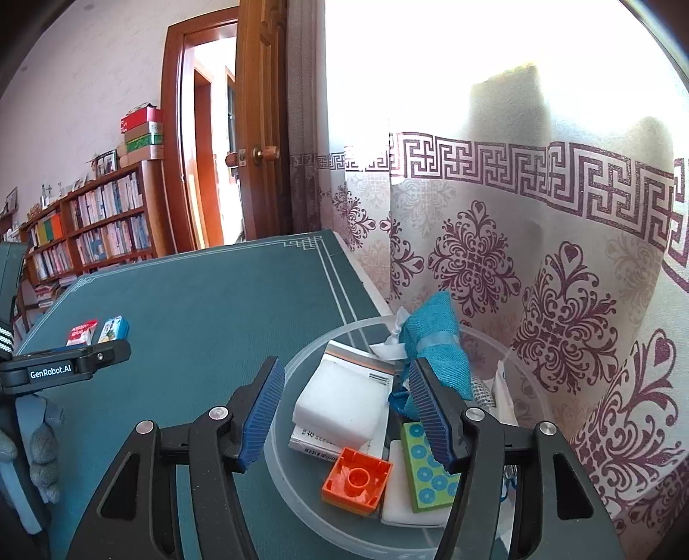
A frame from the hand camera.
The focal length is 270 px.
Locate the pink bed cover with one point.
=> The camera can't see the pink bed cover from here.
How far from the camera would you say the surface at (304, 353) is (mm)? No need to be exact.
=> 230 millimetres
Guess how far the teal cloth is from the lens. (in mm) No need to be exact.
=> 187 millimetres
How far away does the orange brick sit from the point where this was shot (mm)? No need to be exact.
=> 123 millimetres
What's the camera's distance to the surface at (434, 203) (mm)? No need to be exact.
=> 271 millimetres
